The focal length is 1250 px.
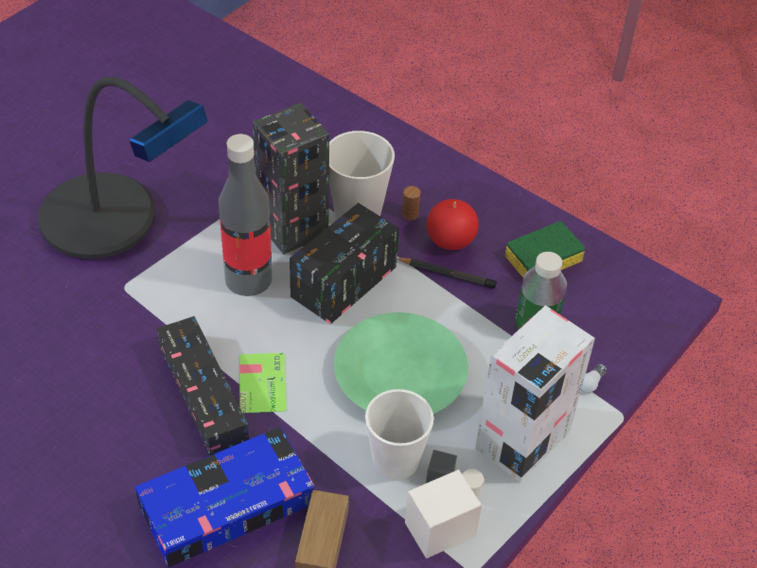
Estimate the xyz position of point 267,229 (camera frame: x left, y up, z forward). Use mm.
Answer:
(134, 65, 1504)

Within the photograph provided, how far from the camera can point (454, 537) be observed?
1.331 metres

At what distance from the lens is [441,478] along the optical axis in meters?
1.326

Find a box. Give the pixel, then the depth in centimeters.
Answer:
(533, 392), 128.3 centimeters

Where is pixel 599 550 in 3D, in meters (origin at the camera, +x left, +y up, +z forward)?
(-0.377, -0.455, 2.136)

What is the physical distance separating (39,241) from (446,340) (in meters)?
0.544

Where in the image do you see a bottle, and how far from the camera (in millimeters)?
[541,288], 1466 millimeters

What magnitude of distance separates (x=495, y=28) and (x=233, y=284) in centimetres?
170.9

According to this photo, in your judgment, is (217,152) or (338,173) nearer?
(338,173)

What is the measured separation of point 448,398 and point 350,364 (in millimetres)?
125

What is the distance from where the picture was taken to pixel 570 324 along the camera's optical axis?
52.35 inches

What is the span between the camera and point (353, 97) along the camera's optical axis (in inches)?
71.97

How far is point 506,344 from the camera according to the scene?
1309 mm

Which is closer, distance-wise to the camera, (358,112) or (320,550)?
(320,550)

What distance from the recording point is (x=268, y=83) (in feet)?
6.039

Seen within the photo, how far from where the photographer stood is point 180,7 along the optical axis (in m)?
1.954

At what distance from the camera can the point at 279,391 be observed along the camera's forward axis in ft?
4.832

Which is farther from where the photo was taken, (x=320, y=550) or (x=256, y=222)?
(x=256, y=222)

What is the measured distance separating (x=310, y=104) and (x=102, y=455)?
0.644 metres
